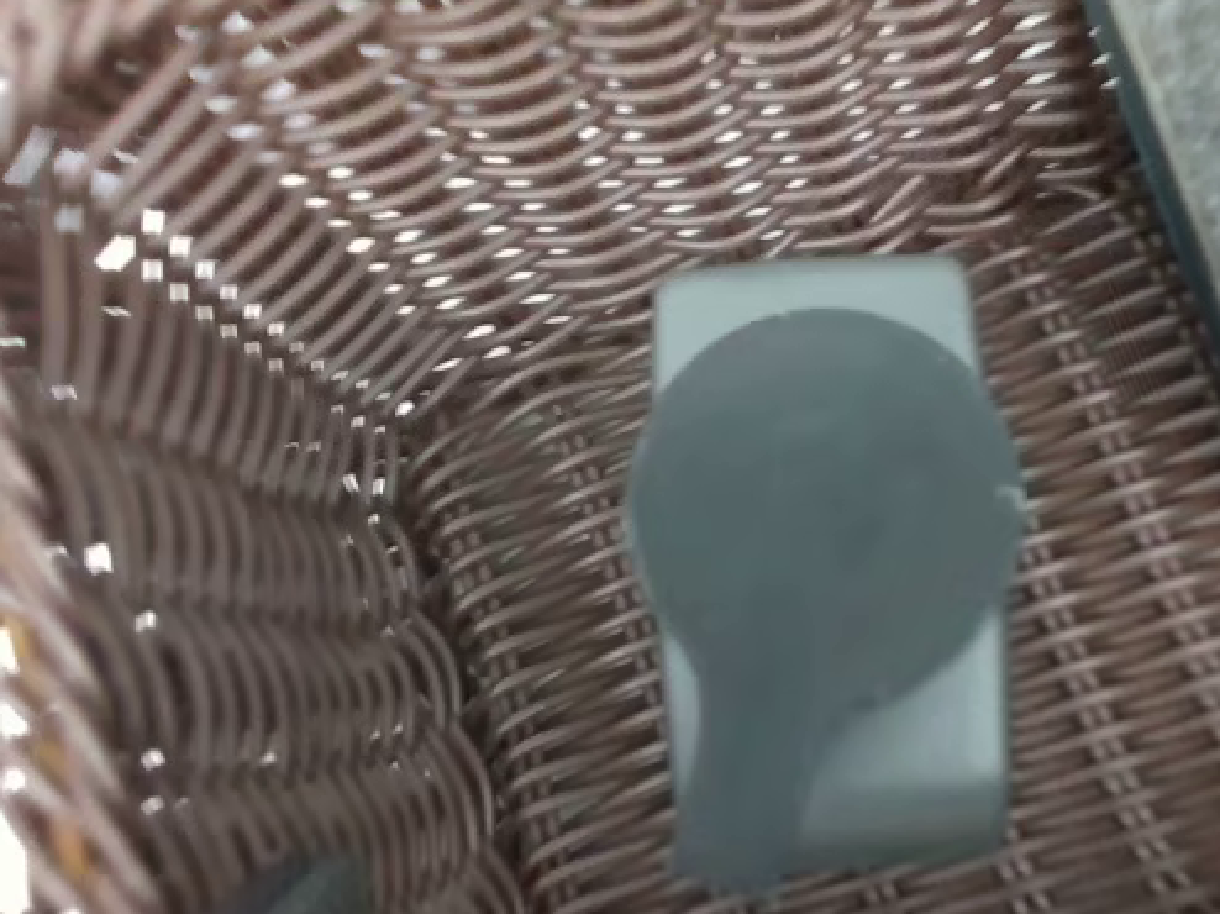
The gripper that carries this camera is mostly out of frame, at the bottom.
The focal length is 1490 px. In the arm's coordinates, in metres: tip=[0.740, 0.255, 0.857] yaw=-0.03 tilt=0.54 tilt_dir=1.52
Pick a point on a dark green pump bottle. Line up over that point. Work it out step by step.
Dark green pump bottle: at (828, 579)
Going straight down, the gripper lands at: (832, 869)
Gap right in the image ≈ -0.002 m
Gap up in the image ≈ 0.025 m
Image right, in the arm's axes = (cos(yaw), sin(yaw)) = (cos(-0.03), sin(-0.03)) = (1.000, -0.030)
Image up, in the arm's axes = (-sin(yaw), cos(yaw)) = (0.030, 1.000)
Move = gap right × image right + gap up × image up = -0.002 × (1.000, -0.030) + 0.025 × (0.030, 1.000) = (-0.001, 0.025) m
Goal = tip + move = (0.740, 0.255) + (-0.001, 0.025) = (0.739, 0.280) m
Length of the move = √((-0.001)² + 0.025²) = 0.025 m
Already lined up (within 0.02 m)? 0.025 ≥ 0.02, so no
